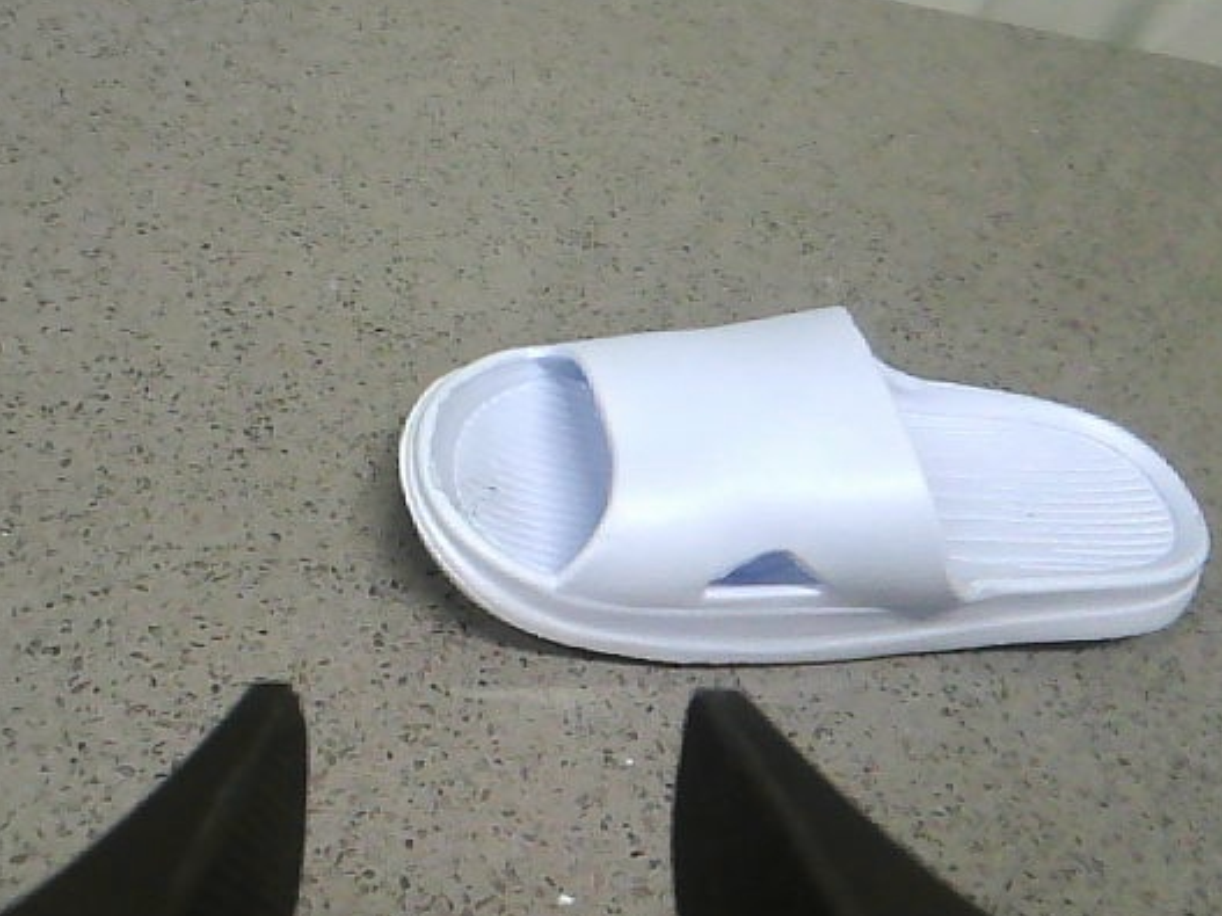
would the slipper at (736,492) be more than 20 cm across
No

